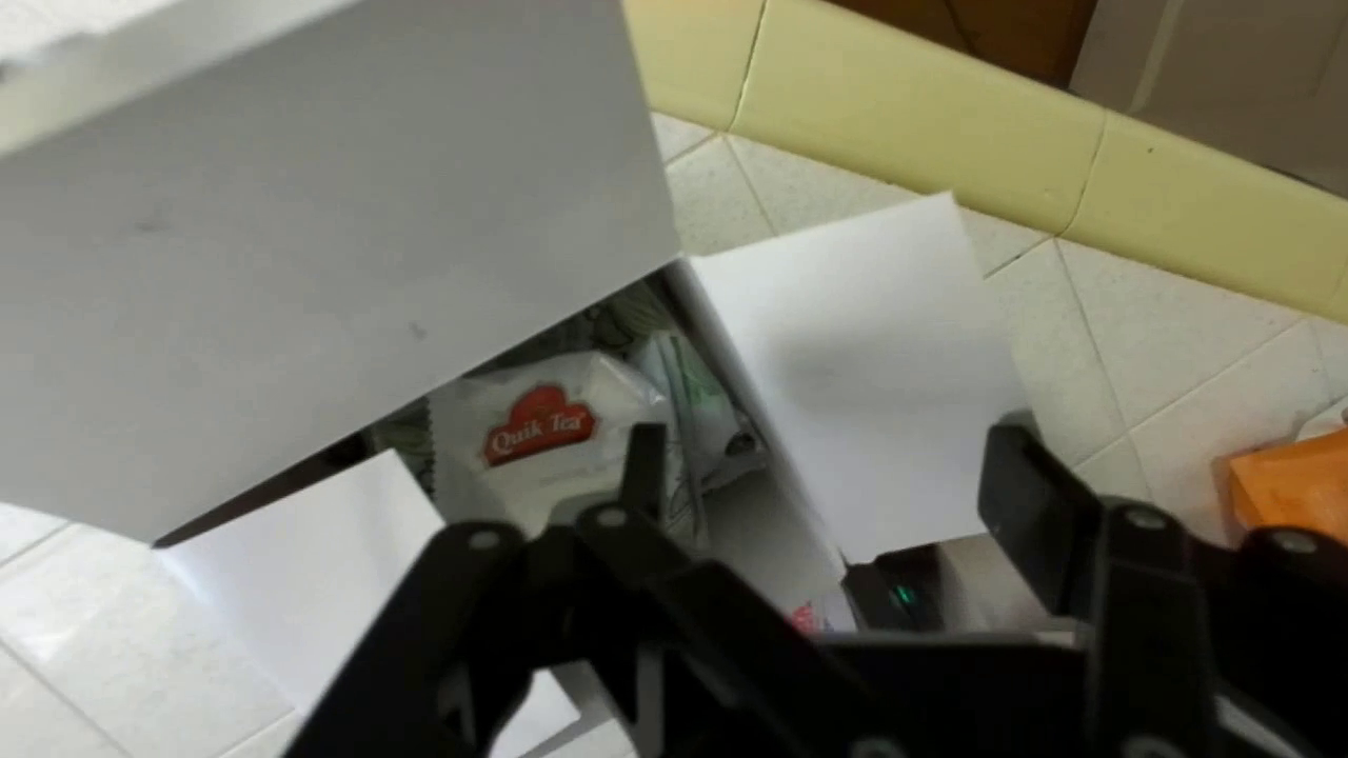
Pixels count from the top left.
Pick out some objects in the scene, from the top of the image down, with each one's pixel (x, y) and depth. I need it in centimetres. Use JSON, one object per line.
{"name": "white cardboard box", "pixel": [242, 236], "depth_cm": 11.3}
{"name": "orange packet", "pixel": [1304, 483], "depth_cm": 34.7}

